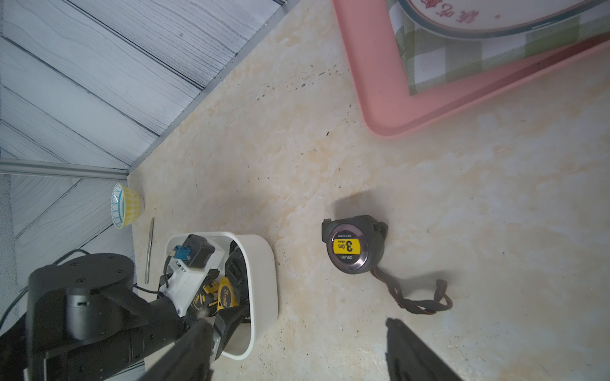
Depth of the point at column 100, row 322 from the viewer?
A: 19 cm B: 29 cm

A

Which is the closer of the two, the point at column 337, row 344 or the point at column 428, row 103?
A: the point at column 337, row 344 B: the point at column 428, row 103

B

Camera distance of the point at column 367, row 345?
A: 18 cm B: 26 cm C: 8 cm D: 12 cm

B

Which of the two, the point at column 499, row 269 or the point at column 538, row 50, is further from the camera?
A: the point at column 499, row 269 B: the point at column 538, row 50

A

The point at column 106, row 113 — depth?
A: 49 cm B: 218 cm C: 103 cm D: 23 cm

A

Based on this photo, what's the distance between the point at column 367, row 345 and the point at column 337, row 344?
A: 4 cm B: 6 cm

A

